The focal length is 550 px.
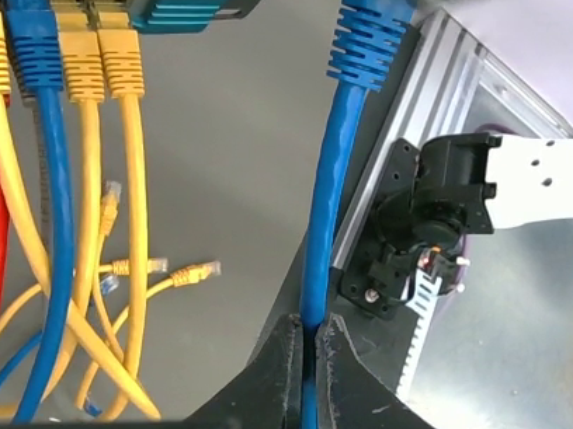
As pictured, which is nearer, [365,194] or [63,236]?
[63,236]

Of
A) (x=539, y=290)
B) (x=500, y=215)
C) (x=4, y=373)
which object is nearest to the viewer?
(x=4, y=373)

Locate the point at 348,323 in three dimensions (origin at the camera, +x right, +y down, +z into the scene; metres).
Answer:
(0.061, 0.106, 0.525)

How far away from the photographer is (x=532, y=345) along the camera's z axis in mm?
635

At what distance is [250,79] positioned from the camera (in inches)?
21.70

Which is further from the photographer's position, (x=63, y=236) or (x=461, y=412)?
(x=461, y=412)

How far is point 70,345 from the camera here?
0.201m

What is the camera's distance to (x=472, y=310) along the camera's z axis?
604 mm

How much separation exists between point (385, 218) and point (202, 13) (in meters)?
0.367

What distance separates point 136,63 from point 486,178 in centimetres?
33.0

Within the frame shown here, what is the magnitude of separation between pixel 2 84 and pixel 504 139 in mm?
388

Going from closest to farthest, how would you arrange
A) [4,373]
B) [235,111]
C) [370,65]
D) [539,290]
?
[370,65], [4,373], [235,111], [539,290]

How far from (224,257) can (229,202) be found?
0.051 meters

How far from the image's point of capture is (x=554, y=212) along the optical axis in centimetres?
42.3

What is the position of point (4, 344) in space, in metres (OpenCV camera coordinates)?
(-0.202, 0.093, 0.391)

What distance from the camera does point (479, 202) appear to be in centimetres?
43.7

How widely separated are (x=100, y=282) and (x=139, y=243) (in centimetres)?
26.1

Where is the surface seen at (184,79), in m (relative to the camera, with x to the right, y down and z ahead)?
(-0.093, -0.123, 0.516)

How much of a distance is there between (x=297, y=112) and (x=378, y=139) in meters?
0.107

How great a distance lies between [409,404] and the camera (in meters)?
0.534

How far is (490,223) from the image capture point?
0.455m

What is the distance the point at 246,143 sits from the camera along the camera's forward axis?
0.530m

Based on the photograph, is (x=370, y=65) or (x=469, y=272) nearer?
(x=370, y=65)
